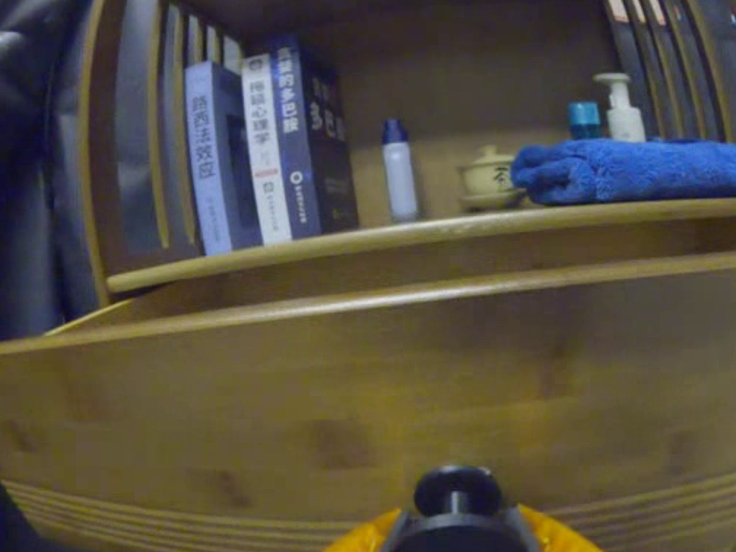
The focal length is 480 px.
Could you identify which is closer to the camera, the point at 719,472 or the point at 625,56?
the point at 719,472

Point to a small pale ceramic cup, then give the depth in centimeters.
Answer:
[487,178], 49.8 centimeters

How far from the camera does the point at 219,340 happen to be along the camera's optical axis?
0.460ft

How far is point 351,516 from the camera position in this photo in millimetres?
140

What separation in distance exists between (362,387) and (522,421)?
0.048 meters

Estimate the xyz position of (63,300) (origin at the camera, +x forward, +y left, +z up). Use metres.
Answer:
(0.647, 0.488, -0.024)

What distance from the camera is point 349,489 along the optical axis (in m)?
0.139

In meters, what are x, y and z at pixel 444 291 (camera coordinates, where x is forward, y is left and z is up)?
(0.126, -0.020, -0.005)

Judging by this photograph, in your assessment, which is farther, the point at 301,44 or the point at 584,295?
the point at 301,44

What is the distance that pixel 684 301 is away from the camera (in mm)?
113

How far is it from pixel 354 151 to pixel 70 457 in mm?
559

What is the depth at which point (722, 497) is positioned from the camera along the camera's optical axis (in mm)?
115

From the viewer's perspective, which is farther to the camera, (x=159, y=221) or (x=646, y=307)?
(x=159, y=221)

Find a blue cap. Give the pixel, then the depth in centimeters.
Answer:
(395,132), 53.8 centimeters

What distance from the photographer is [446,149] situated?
24.16 inches

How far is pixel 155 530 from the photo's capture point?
0.521 feet

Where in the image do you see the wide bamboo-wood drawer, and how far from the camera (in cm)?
(478, 393), 12.8 cm

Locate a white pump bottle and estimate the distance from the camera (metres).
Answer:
(621, 104), 0.483 metres

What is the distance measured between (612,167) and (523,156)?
14.8 centimetres

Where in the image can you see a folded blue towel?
(635, 171)

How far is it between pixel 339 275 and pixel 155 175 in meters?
0.233

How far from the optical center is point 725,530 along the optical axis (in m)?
0.115
